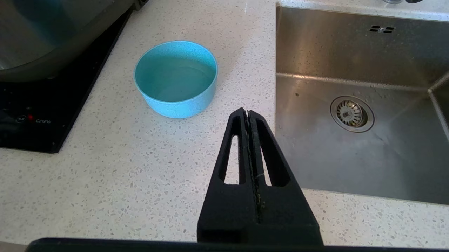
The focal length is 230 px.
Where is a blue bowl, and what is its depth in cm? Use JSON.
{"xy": [175, 79], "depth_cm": 34.1}
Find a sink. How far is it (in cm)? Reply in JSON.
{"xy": [357, 104], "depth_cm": 49.8}
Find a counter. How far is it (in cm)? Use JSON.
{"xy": [123, 175], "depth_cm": 27.8}
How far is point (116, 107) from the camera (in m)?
0.33
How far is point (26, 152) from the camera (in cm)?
29.3
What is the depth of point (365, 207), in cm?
26.0
